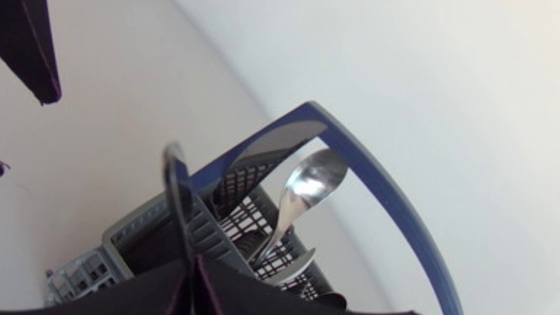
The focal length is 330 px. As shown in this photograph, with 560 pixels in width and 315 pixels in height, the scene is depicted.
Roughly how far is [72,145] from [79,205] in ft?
0.223

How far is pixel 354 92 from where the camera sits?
68.1cm

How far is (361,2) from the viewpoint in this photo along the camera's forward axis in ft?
2.103

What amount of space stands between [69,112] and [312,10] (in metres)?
0.560

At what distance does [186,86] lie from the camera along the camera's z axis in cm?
53.1

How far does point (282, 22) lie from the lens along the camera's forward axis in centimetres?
70.6

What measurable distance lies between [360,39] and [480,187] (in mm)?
398

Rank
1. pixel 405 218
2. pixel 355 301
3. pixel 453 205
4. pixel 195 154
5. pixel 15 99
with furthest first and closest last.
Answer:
1. pixel 453 205
2. pixel 355 301
3. pixel 195 154
4. pixel 15 99
5. pixel 405 218

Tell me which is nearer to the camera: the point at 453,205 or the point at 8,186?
the point at 8,186

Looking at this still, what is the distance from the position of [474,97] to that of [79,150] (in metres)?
0.691

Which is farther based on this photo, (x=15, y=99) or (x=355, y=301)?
(x=355, y=301)

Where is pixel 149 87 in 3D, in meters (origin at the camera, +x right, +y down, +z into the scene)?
(-0.184, -0.103, 0.441)

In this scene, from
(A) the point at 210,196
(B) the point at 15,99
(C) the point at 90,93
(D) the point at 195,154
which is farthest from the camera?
(D) the point at 195,154

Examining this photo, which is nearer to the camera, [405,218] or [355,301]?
[405,218]

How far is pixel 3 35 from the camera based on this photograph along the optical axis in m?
0.089

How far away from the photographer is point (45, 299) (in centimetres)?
17.3

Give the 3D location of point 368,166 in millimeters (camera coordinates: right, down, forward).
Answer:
(41, 4, 148)

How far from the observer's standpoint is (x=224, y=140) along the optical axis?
52.1 centimetres

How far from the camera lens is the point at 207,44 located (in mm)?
743

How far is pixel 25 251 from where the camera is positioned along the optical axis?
0.180 m

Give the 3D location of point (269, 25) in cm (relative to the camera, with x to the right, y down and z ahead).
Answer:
(-1.1, -30.2, 71.7)

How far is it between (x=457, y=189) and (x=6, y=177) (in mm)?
740

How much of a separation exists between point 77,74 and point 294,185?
0.957ft
